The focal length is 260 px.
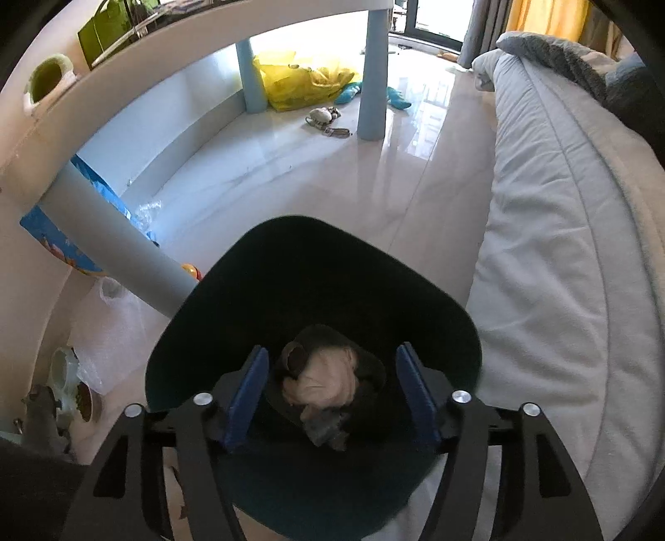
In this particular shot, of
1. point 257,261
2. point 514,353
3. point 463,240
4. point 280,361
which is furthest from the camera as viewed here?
point 463,240

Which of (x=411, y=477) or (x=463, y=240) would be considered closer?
(x=411, y=477)

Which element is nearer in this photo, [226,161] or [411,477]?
[411,477]

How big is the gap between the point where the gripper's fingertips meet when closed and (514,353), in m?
0.117

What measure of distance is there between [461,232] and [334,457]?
0.523 m

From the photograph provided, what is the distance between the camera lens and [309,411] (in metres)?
0.360

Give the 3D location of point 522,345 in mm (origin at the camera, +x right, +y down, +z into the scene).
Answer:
(121, 41, 125)

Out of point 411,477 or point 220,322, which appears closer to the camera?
point 411,477

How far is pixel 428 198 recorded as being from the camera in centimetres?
56.9

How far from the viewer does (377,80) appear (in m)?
0.499

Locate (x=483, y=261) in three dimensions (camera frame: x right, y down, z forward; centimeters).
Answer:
(17.7, -2.2, 25.9)

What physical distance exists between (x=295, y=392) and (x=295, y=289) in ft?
0.601

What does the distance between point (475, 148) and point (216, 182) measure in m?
0.808

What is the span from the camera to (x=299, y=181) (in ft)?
1.966

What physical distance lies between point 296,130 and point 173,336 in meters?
0.730

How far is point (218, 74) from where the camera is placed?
58.1cm

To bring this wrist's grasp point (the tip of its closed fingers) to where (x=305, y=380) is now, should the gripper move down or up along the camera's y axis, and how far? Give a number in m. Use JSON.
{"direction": "down", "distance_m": 0.117}

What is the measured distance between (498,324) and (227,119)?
96.6 cm

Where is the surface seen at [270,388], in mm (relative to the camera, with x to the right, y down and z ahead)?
(-101, 178, 390)

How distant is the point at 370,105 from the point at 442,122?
1.084 feet

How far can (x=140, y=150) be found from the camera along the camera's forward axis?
0.504 metres

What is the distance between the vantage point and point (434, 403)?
2.83 inches

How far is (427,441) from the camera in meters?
0.065

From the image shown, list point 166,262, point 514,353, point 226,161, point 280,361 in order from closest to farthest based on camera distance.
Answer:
1. point 514,353
2. point 166,262
3. point 280,361
4. point 226,161

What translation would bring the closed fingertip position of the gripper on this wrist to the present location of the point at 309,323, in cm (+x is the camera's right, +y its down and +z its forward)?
(-3.9, 3.6, 30.1)

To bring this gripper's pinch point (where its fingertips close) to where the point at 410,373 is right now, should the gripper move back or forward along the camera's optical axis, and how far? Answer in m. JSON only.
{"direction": "back", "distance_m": 0.037}

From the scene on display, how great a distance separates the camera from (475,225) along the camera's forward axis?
21.14 inches
